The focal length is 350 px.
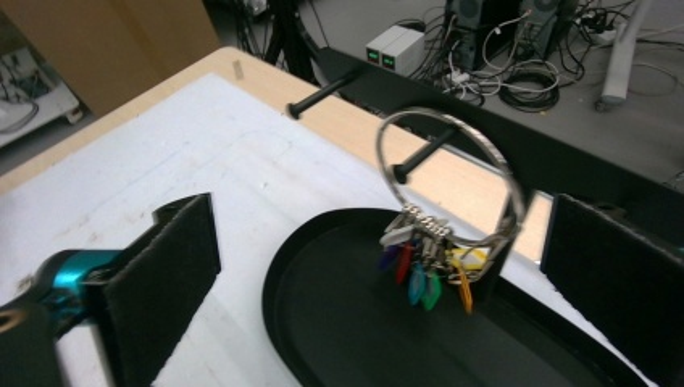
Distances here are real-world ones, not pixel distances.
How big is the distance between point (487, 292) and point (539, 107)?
132.7 cm

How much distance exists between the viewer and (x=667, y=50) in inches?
56.79

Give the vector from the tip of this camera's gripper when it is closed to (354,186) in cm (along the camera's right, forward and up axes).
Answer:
(0.4, 25.6, 1.4)

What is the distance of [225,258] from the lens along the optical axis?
341 mm

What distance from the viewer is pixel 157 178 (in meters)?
0.430

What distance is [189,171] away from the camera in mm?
427

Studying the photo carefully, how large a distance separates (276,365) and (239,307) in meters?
0.062

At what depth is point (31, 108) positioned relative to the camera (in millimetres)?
1734

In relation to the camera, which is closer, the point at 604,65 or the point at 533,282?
the point at 533,282

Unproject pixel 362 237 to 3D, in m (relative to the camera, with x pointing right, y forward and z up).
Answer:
(0.019, 0.330, -0.042)

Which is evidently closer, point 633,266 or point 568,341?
point 633,266

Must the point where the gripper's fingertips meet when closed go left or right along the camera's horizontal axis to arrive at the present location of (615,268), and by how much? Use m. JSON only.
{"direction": "right", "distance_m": 0.048}

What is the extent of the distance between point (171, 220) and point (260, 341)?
0.804ft

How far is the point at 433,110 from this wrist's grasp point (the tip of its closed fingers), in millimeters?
67

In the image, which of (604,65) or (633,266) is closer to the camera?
(633,266)

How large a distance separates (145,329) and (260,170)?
0.354m

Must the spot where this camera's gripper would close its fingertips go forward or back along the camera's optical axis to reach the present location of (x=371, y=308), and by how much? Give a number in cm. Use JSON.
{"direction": "forward", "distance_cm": 17.7}

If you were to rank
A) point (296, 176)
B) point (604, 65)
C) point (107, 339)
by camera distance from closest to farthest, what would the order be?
1. point (107, 339)
2. point (296, 176)
3. point (604, 65)

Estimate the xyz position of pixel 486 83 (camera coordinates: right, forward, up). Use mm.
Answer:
(608, 1465, 462)

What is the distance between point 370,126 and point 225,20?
225.1 cm

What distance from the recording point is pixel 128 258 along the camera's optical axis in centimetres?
6.2

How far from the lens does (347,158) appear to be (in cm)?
39.5

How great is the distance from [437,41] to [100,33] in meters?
1.528

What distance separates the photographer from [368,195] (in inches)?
14.06

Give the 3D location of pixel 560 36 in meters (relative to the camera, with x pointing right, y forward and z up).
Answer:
(0.965, 1.532, 0.691)

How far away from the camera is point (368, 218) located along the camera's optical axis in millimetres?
324

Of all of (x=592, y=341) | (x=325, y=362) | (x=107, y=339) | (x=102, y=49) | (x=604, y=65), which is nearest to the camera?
(x=107, y=339)
